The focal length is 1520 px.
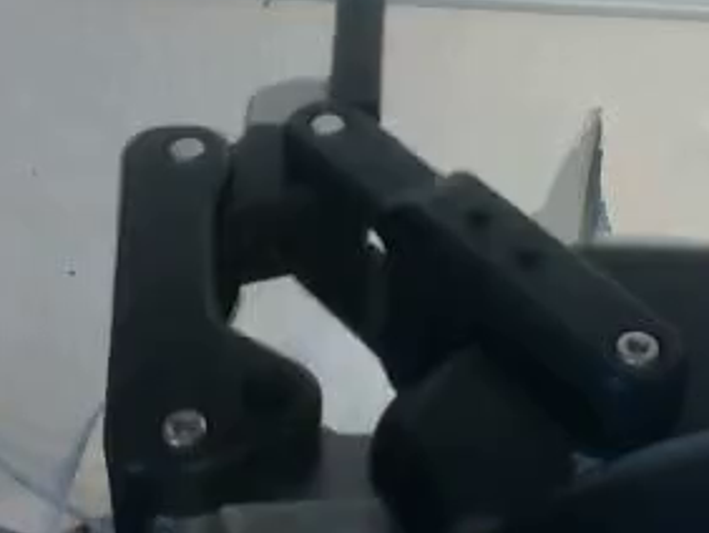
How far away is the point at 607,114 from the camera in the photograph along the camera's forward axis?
2.223ft

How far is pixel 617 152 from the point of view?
69.5cm

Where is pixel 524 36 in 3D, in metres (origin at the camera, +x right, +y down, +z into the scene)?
(0.073, -0.099, 0.648)

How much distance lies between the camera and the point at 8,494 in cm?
92.8

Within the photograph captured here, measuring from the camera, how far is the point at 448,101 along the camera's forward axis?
0.679m

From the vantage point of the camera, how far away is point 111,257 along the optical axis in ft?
2.549

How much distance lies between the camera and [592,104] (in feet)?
2.212

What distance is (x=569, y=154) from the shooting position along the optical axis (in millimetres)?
696

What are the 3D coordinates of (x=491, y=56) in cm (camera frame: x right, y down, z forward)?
(5.9, -9.1, 65.8)

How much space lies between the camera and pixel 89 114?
2.304 ft

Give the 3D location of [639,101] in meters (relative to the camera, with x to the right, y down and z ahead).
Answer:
(0.127, -0.073, 0.671)

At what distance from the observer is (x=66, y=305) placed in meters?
0.806
